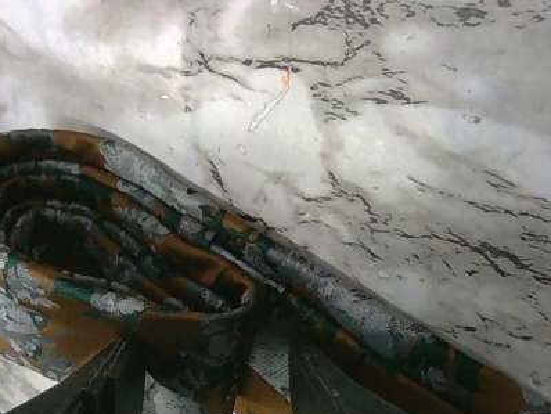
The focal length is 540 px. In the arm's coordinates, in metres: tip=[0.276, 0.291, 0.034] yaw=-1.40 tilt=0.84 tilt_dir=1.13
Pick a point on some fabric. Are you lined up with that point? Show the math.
Fabric: pixel (90, 248)
Spot straight below the gripper: (214, 351)
Gap right in the picture ≈ -0.054 m
Gap up in the picture ≈ 0.016 m
Picture right, in the arm's axes = (cos(yaw), sin(yaw)) = (cos(-1.40), sin(-1.40)) = (0.170, -0.985)
Picture up, in the arm's axes = (-sin(yaw), cos(yaw)) = (0.985, 0.170)
Move = gap right × picture right + gap up × picture up = -0.054 × (0.170, -0.985) + 0.016 × (0.985, 0.170) = (0.007, 0.056) m
Goal = tip + move = (0.276, 0.291) + (0.007, 0.056) = (0.283, 0.347) m
Distance to move = √(0.007² + 0.056²) = 0.056 m
Lined up (within 0.02 m)? 0.056 ≥ 0.02, so no
